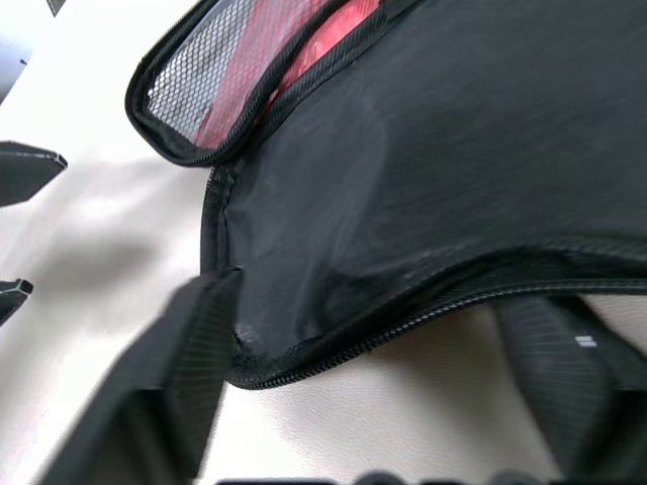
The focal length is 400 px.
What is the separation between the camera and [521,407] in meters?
0.09

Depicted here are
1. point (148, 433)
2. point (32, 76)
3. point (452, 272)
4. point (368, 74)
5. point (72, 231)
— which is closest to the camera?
point (148, 433)

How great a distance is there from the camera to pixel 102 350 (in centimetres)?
18.6

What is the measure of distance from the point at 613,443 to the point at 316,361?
66 millimetres

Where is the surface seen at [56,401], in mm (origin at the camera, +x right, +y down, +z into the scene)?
(-124, 75, 186)

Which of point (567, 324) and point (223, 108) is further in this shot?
point (223, 108)

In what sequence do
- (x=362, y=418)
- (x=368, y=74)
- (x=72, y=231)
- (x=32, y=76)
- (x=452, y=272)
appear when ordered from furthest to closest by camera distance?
(x=32, y=76) → (x=72, y=231) → (x=368, y=74) → (x=362, y=418) → (x=452, y=272)

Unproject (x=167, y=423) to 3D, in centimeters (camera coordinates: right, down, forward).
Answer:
(-2.4, 2.9, 6.2)

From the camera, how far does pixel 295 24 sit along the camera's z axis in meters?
0.19

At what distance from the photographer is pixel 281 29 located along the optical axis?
0.642 feet

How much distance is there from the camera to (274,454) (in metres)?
0.12

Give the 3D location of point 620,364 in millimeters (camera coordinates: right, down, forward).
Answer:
(47, 19, 62)

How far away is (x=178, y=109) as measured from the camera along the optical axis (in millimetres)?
215

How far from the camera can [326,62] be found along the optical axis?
0.18 meters

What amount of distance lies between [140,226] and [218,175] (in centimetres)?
5.8

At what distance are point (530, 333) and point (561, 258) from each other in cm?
1.6

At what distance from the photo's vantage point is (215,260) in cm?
16.7

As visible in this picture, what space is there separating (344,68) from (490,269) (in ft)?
0.41

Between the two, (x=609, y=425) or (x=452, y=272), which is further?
(x=452, y=272)

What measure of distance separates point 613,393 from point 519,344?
0.02 meters

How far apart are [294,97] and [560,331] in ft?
0.49

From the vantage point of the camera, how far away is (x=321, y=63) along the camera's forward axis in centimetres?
17.8

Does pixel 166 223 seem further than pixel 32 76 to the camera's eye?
No
